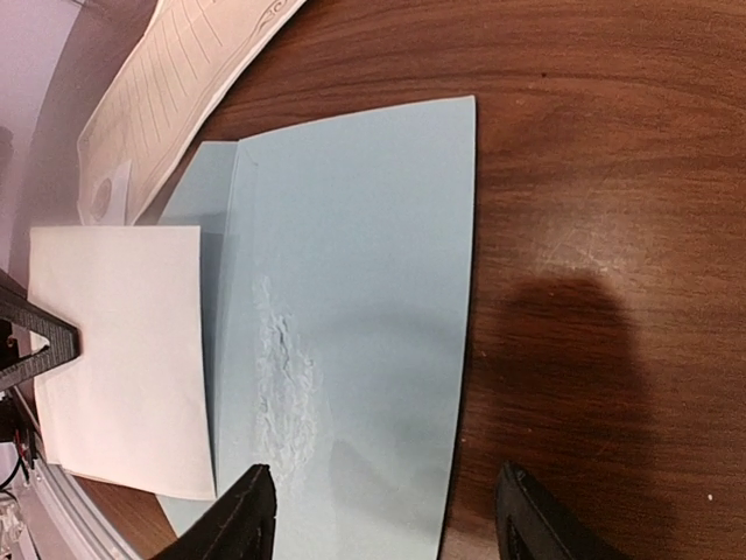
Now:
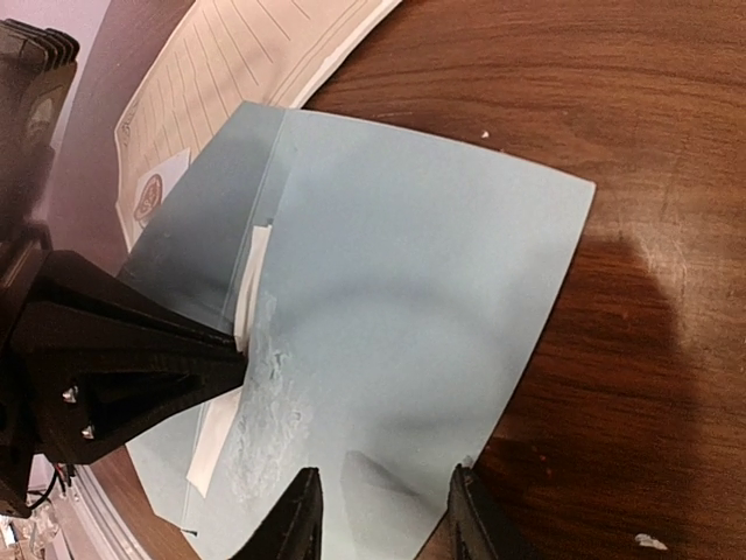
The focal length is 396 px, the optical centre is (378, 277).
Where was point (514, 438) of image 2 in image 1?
moved
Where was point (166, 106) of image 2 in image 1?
[116, 124]
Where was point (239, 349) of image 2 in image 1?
moved
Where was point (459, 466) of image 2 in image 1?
on the gripper
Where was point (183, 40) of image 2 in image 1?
[131, 70]
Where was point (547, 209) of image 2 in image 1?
[320, 180]
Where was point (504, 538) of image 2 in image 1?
on the gripper
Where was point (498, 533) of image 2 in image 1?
on the gripper
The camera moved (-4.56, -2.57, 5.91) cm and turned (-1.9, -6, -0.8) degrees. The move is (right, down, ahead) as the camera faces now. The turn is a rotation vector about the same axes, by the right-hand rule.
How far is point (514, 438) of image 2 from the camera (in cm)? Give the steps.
Same point in image 1: it moved, so can't triangulate
Estimated depth ≈ 8.7 cm
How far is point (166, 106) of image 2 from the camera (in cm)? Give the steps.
Same point in image 1: (116, 124)
Lens distortion: too large to triangulate
Estimated depth ≈ 20.7 cm
